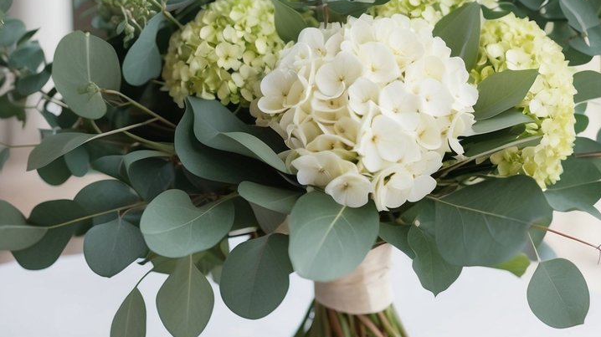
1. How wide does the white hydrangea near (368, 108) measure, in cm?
15.1 centimeters.
